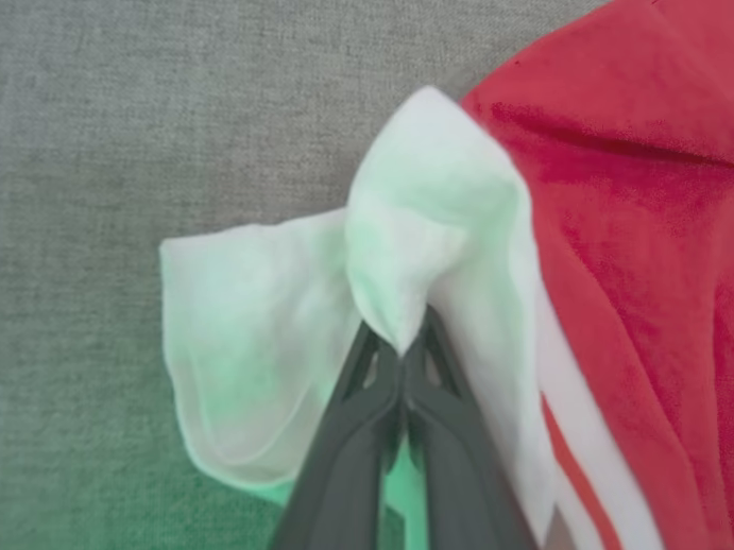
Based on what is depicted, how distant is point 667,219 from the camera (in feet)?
0.376

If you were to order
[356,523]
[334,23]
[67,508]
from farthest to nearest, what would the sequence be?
[334,23] > [67,508] > [356,523]

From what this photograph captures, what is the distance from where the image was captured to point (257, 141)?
117 millimetres

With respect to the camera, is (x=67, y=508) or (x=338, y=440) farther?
(x=67, y=508)

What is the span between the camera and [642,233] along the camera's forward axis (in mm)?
114

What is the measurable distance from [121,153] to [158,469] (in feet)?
0.210

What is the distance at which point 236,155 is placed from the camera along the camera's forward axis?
11.6 cm

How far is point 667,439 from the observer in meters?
0.100

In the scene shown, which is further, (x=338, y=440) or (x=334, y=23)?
(x=334, y=23)

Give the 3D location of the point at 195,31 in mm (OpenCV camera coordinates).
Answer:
(-41, -58, 122)

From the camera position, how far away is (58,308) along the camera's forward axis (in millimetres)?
104

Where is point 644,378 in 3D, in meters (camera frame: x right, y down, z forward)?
(0.056, 0.021, 0.103)

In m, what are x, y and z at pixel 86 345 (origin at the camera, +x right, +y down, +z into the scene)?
(-0.053, 0.013, 0.104)

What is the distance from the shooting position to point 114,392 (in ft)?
0.336

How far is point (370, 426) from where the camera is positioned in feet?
0.236

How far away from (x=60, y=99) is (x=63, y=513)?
0.270 ft

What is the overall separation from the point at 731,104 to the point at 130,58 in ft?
0.462

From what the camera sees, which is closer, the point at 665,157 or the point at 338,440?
the point at 338,440

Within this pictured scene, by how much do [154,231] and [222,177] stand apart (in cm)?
1.8

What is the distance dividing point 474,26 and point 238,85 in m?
0.065

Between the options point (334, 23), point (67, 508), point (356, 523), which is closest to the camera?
point (356, 523)

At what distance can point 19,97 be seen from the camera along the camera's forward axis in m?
0.112

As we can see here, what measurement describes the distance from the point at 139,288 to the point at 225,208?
23 millimetres
